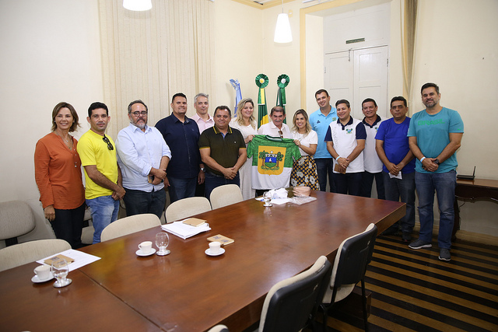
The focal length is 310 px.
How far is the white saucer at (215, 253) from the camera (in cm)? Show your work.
Endpoints: (204, 252), (225, 251)
True size ≈ 12.3 cm
Size in pixels = sqrt((225 - 204)^2 + (252 - 251)^2) = 21 px
Depth = focal length * true size / size in pixels = 310 * 12.3 / 21 = 181.6 cm
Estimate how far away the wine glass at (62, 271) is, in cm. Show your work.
Endpoints: (57, 259), (63, 287)
True size ≈ 14.1 cm
Size in pixels = sqrt((63 - 57)^2 + (287 - 259)^2) = 29 px
Depth = focal length * true size / size in pixels = 310 * 14.1 / 29 = 150.7 cm
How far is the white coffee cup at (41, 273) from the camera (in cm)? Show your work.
Endpoints: (34, 271), (50, 271)
True size ≈ 8.5 cm
Size in pixels = 50 - 34 = 16 px
Depth = focal length * true size / size in pixels = 310 * 8.5 / 16 = 164.7 cm
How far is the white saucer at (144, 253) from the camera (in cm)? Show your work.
Endpoints: (135, 253), (155, 252)
True size ≈ 12.3 cm
Size in pixels = sqrt((155 - 135)^2 + (253 - 252)^2) = 20 px
Depth = focal length * true size / size in pixels = 310 * 12.3 / 20 = 190.7 cm
